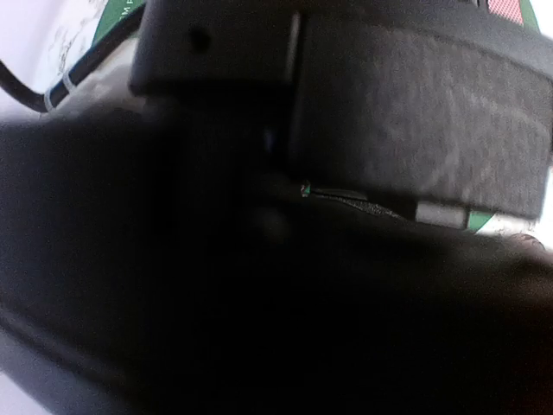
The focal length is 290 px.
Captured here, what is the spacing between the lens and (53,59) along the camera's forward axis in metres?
0.287

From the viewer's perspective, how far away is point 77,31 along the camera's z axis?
0.273 meters

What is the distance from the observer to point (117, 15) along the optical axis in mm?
253

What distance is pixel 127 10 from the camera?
0.813 ft

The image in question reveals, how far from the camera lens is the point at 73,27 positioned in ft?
0.902

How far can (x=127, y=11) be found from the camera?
24.7 cm
